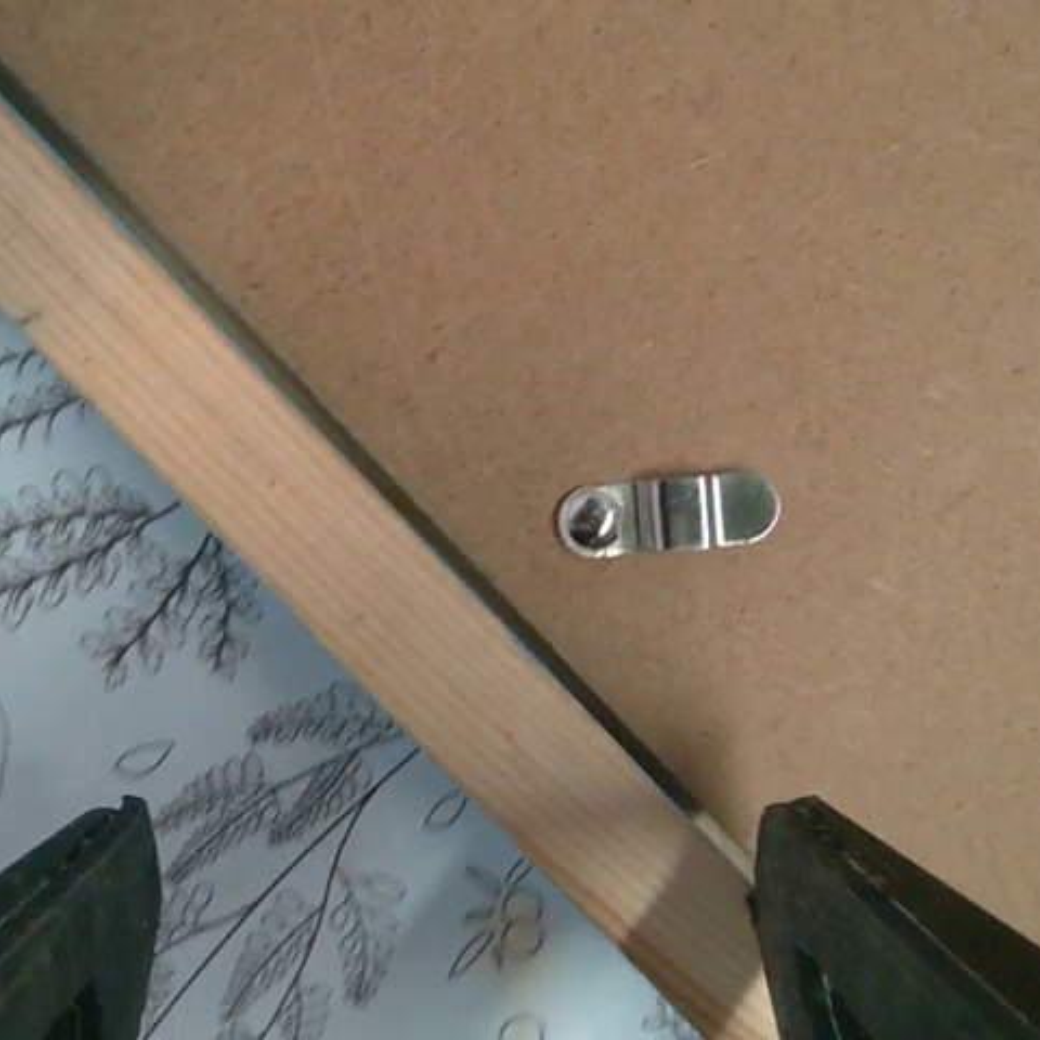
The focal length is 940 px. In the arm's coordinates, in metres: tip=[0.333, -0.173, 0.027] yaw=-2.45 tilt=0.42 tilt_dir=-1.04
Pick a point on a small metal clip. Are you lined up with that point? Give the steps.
Small metal clip: pixel (709, 510)
Spot straight below the gripper: (443, 799)
Error right in the picture: about 0.031 m
Error up in the picture: about 0.034 m
Picture right, in the arm's axes = (cos(yaw), sin(yaw)) = (cos(-2.45), sin(-2.45)) = (-0.770, -0.638)
Picture up, in the arm's axes = (-sin(yaw), cos(yaw)) = (0.638, -0.770)
Move = error right * picture right + error up * picture up = 0.031 * (-0.770, -0.638) + 0.034 * (0.638, -0.770) = (-0.002, -0.046) m
New position = tip + move = (0.333, -0.173) + (-0.002, -0.046) = (0.331, -0.219) m
Distance to move = sqrt((-0.002)^2 + (-0.046)^2) = 0.046 m
Lined up (within 0.02 m)? 0.046 >= 0.02, so no
